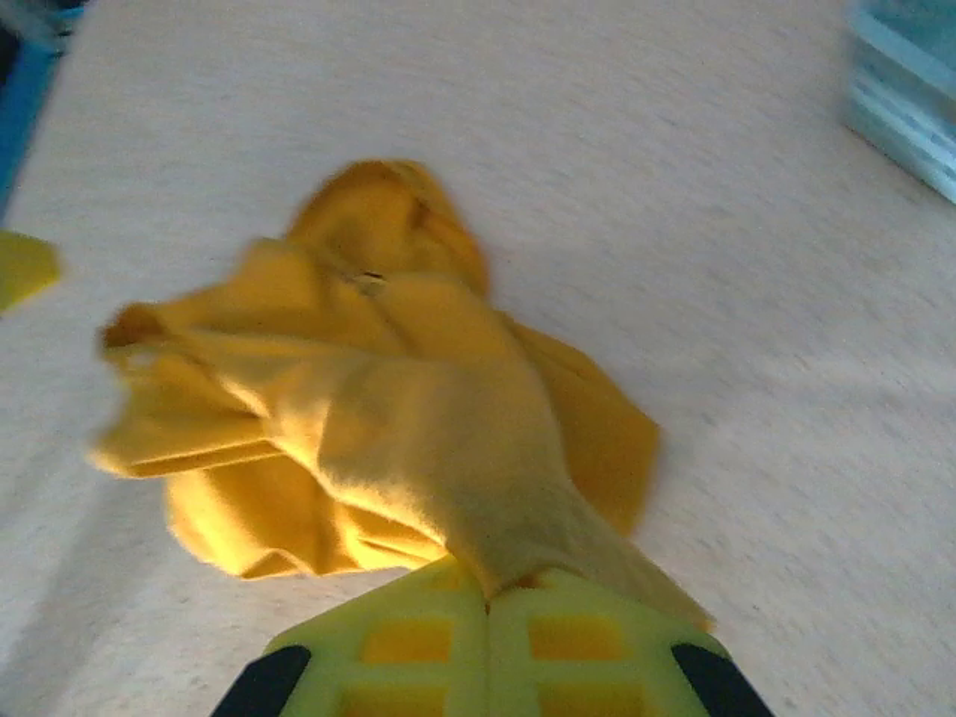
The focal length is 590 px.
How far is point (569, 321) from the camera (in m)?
0.369
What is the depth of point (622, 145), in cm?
38.9
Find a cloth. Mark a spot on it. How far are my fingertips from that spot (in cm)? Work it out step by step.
Where the fingertips would meet: at (488, 581), depth ≈ 9.3 cm
Cloth: at (326, 357), depth ≈ 26.0 cm
Forward = object depth - fingertip depth = 26.0 - 9.3 = 16.7 cm
Right of the fingertips ≈ -7.0 cm
Down from the fingertips ≈ -3.8 cm
Distance = √(forward² + right² + down²) = √(16.7² + (-7.0)² + (-3.8)²) = 18.5 cm
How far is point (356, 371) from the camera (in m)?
0.240
